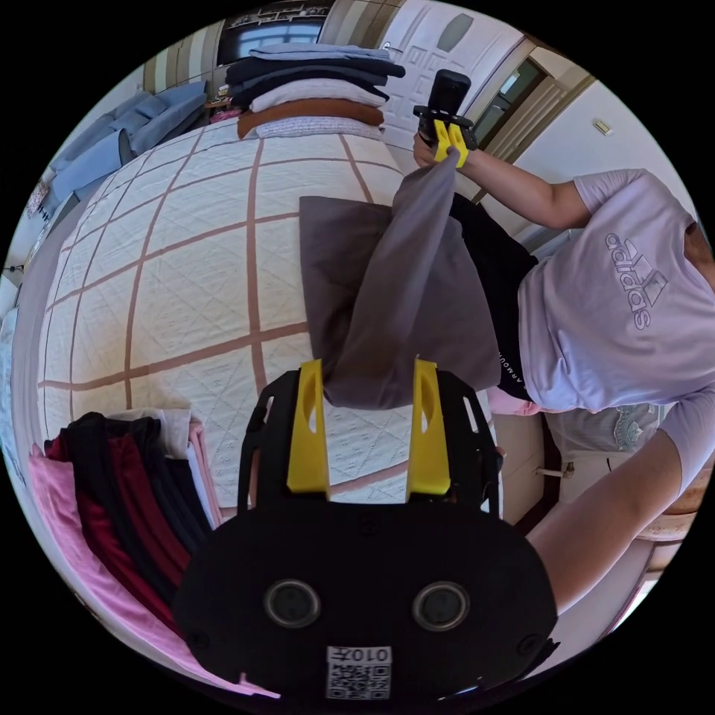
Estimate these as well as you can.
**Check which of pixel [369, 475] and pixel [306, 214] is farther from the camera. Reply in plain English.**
Of pixel [369, 475] and pixel [306, 214], the one with the larger depth is pixel [306, 214].

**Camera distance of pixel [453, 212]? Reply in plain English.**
Pixel [453, 212] is at a depth of 17.9 inches.

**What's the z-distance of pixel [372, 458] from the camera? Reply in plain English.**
Pixel [372, 458] is at a depth of 9.2 inches.

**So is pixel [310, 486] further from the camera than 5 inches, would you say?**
No.

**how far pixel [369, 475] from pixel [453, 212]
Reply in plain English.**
The segment joining pixel [369, 475] and pixel [453, 212] has a length of 25.6 inches.

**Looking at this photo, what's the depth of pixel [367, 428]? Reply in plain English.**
Relative to the camera, pixel [367, 428] sits at a depth of 9.4 inches.

